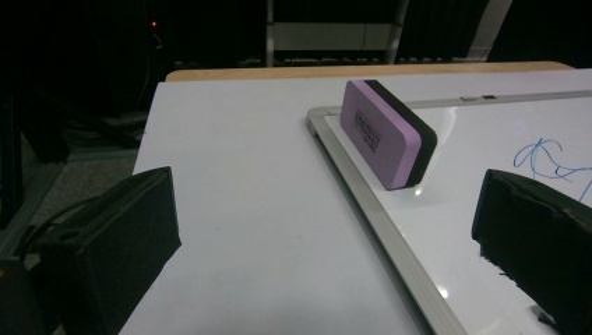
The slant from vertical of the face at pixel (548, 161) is 89 degrees.
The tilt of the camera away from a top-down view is 52 degrees.
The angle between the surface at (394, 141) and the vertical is 2 degrees.
